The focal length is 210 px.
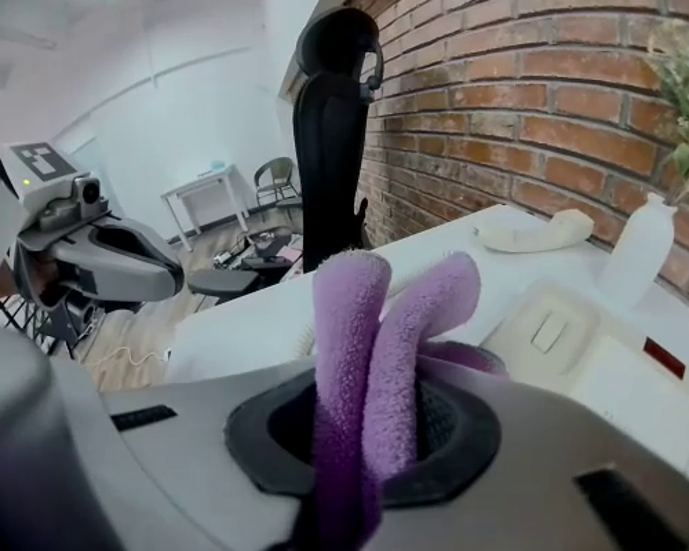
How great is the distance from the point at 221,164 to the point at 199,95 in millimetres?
916

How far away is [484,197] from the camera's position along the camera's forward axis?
1.261ft

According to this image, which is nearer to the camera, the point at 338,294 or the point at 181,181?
the point at 338,294

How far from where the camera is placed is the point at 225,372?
0.18 metres

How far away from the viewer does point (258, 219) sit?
260.8 cm

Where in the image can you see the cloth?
(379, 340)

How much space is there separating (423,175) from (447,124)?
0.18 metres

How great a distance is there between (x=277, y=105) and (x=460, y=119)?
103.60 inches

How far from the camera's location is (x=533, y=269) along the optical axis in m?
0.20

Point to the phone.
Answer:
(572,346)

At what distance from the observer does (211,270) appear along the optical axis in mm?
563

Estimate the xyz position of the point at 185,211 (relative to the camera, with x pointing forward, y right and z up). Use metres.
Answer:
(2.309, -2.090, 0.767)

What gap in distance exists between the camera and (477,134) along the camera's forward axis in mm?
326

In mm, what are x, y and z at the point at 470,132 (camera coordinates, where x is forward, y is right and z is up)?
(339, 272, 309)

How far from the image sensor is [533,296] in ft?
0.36

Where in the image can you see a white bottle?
[641, 250]

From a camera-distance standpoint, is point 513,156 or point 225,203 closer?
point 513,156

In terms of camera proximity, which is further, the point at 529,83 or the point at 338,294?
the point at 529,83

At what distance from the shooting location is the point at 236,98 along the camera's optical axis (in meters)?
1.86

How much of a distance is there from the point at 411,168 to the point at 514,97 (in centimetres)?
38.9
